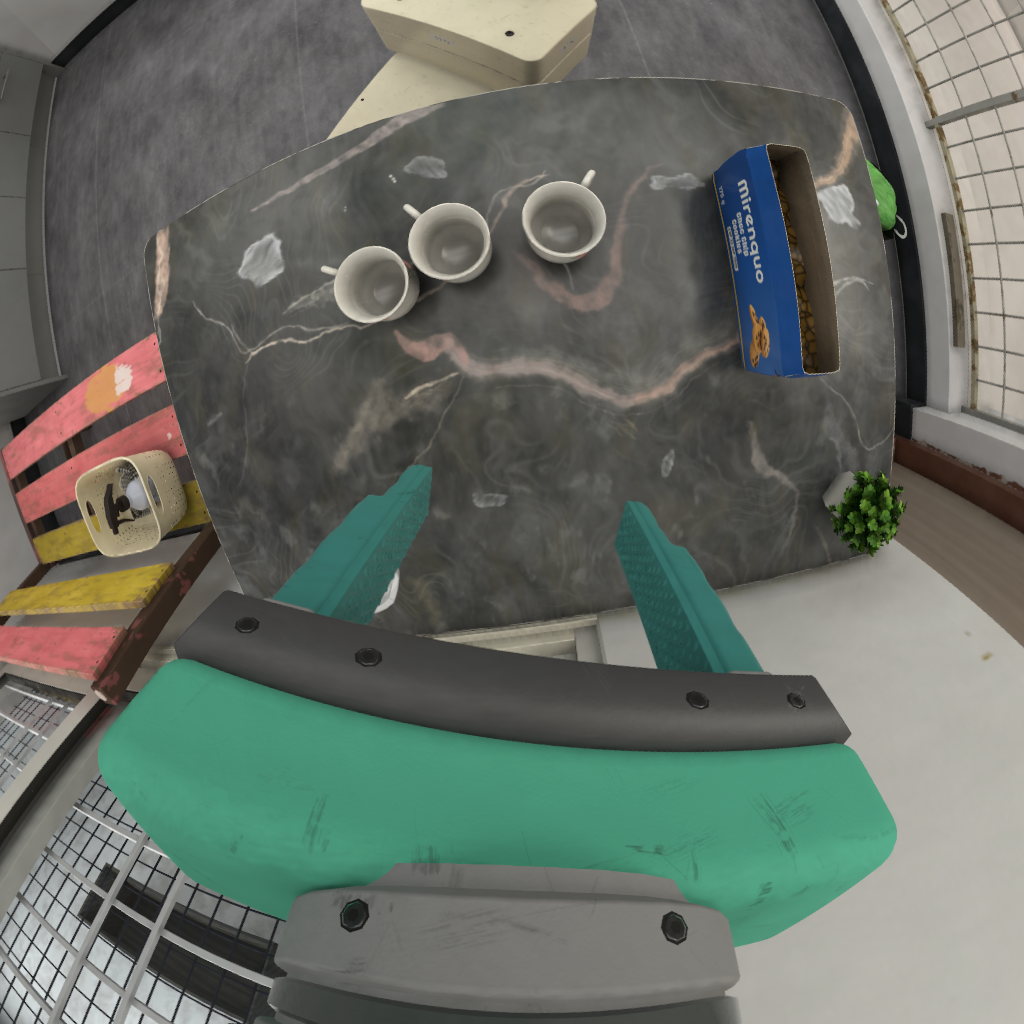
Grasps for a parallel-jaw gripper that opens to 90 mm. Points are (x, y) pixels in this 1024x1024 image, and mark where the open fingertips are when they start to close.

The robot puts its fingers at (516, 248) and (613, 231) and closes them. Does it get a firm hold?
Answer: Yes

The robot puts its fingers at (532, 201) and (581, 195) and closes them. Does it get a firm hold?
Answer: No

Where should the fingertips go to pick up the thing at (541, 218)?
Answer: [[513, 211], [611, 235]]

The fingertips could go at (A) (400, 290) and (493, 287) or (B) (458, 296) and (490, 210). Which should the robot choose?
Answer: B

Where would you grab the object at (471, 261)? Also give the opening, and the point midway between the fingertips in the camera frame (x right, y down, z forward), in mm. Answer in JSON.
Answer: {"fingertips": [[404, 225], [498, 225]], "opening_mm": 85, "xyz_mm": [-54, -255, 337]}

